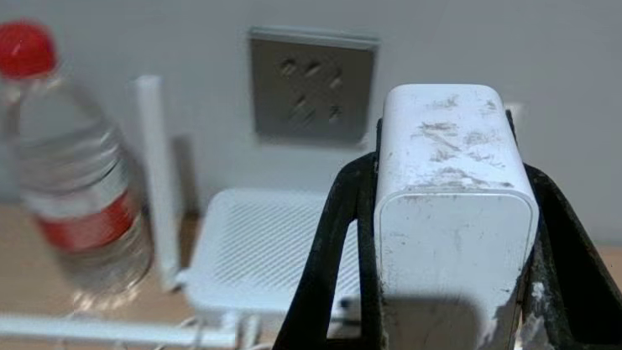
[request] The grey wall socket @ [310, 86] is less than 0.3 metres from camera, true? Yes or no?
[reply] no
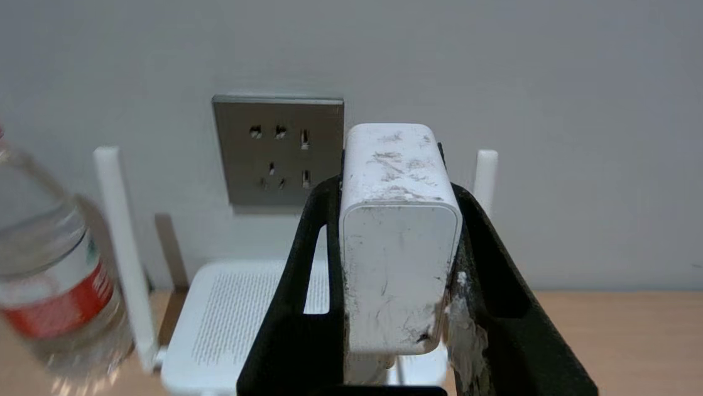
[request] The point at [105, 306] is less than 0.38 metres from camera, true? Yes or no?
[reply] yes
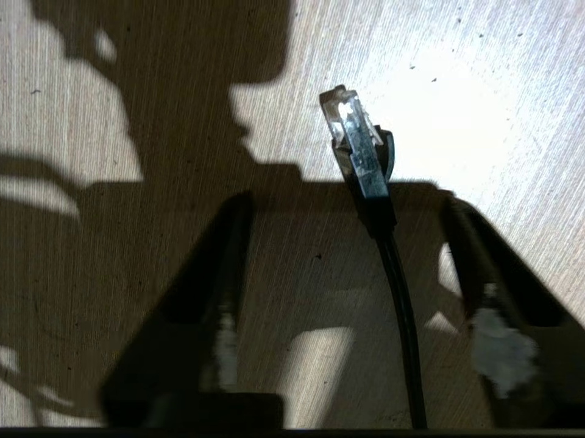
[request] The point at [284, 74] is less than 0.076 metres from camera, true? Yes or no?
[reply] no
